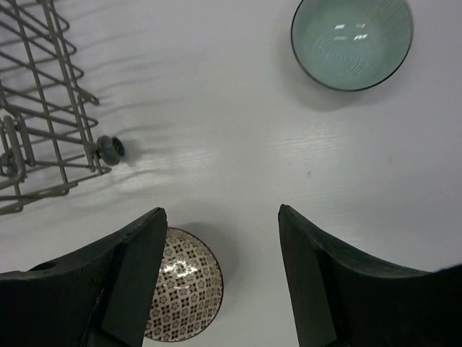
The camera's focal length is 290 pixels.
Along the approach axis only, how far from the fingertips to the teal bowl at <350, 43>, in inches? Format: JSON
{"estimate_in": 8.7}

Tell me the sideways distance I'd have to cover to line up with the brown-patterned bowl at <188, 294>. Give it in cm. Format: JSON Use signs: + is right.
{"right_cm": -4.0}

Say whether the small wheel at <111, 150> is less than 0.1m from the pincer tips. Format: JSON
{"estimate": false}

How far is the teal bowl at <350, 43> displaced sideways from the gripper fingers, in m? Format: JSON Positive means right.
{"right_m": 0.133}

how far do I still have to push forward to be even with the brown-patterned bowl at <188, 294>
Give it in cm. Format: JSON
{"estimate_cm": 1.3}

